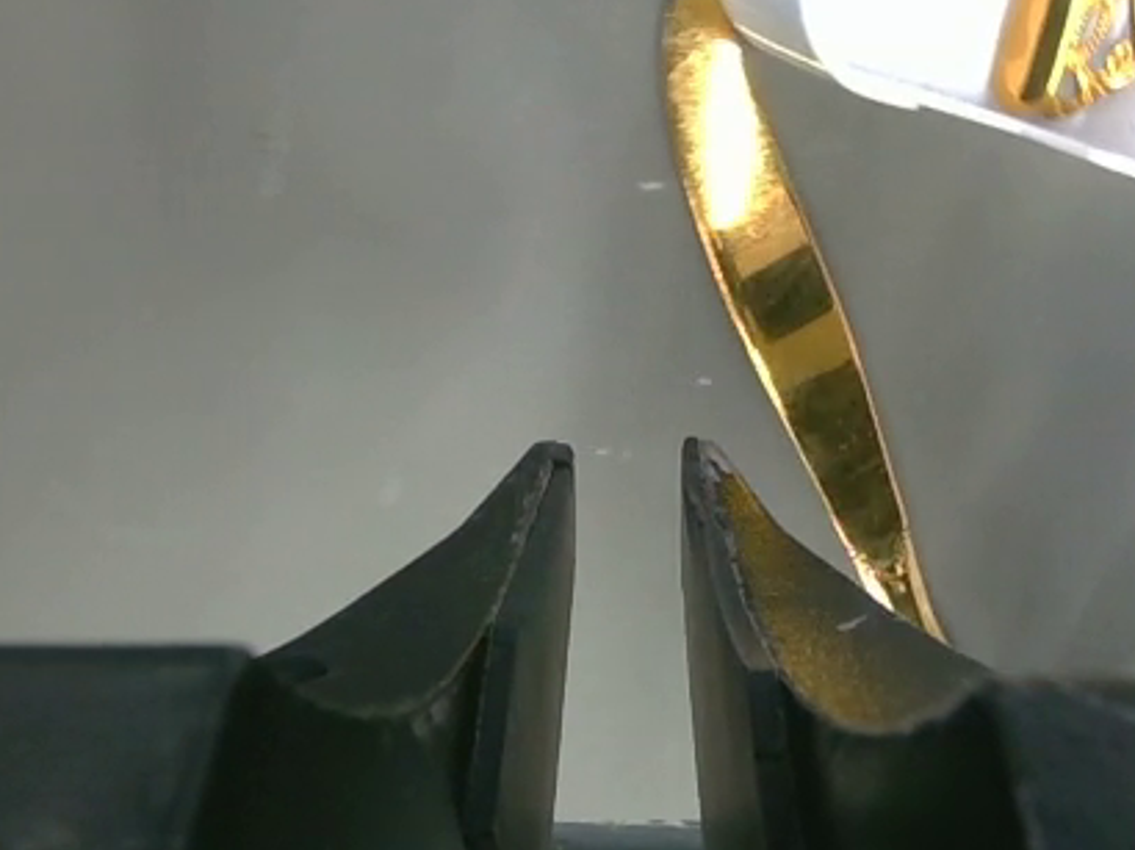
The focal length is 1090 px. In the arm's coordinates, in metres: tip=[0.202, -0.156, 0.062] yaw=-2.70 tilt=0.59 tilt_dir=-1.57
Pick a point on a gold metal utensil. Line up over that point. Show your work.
Gold metal utensil: pixel (762, 256)
Where the gripper would land: (547, 344)
Error right in the picture ~ 0.040 m
Error up in the picture ~ 0.013 m
Picture right, in the arm's axes = (cos(yaw), sin(yaw)) = (cos(-2.70), sin(-2.70)) = (-0.904, -0.427)
Picture up, in the arm's axes = (-sin(yaw), cos(yaw)) = (0.427, -0.904)
Move = error right * picture right + error up * picture up = 0.040 * (-0.904, -0.427) + 0.013 * (0.427, -0.904) = (-0.031, -0.029) m
Goal = tip + move = (0.202, -0.156) + (-0.031, -0.029) = (0.171, -0.185) m
Length of the move = sqrt((-0.031)**2 + (-0.029)**2) = 0.042 m
Lined up to begin with (within 0.02 m)? 0.042 >= 0.02, so no
